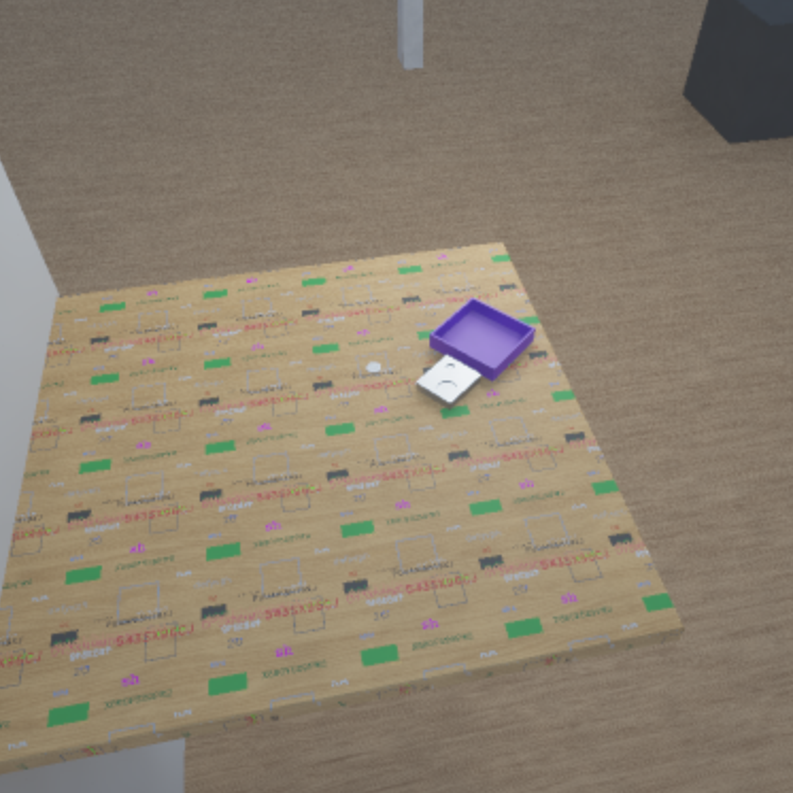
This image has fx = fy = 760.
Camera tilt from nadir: 42°
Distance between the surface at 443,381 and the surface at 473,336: 11 cm
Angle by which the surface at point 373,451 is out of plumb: 90°
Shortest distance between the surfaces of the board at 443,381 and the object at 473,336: 1 cm
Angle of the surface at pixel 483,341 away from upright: 90°
